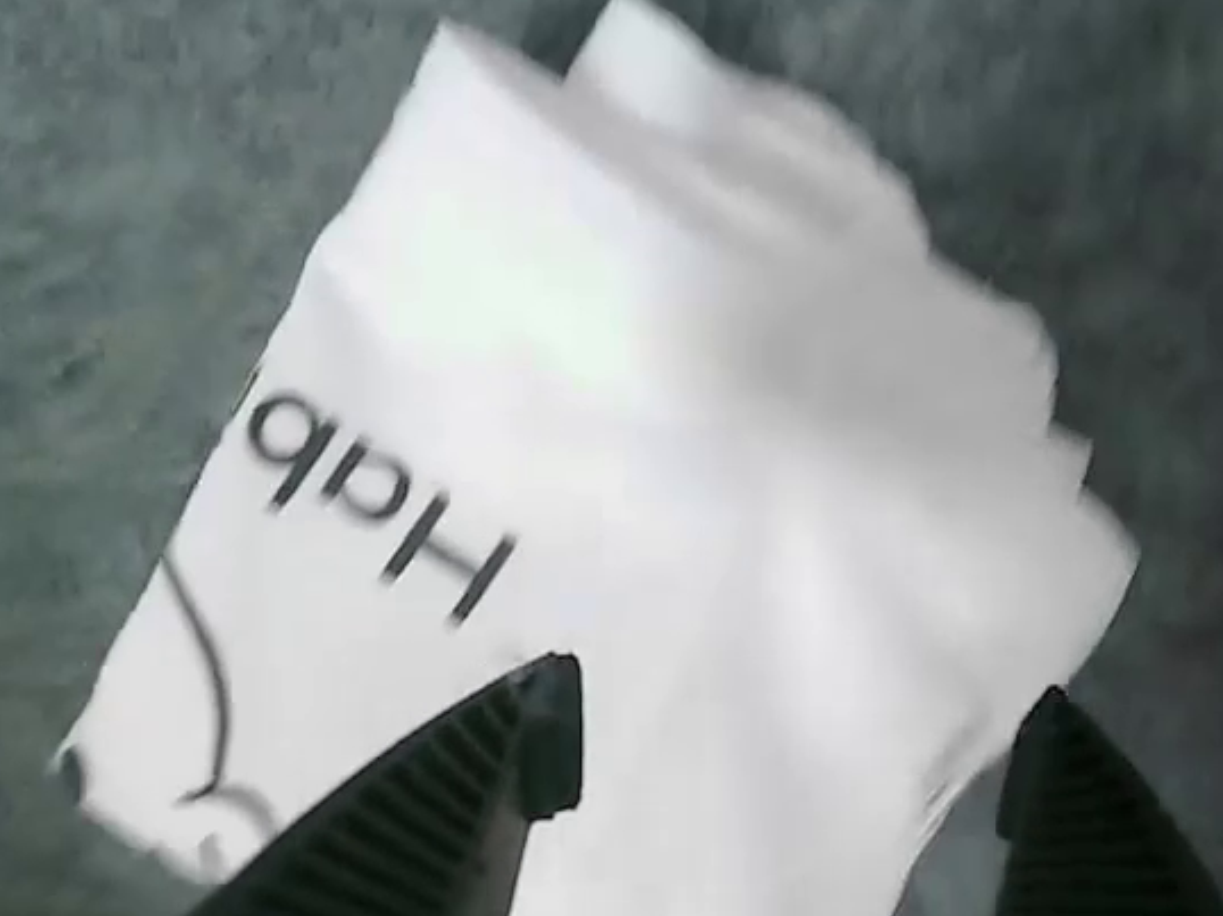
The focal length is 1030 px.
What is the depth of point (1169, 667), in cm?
19.1
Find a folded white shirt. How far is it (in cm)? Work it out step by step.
Pixel: (655, 405)
Endpoints: (266, 348), (976, 777)
Size in the image = √((976 − 266)² + (777 − 348)²) = 830 px
Actual size ≈ 16.3 cm
Distance = focal length × actual size ÷ size in the image = 1030 × 16.3 ÷ 830 = 20.2 cm
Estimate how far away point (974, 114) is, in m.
0.182
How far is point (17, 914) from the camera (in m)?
0.245
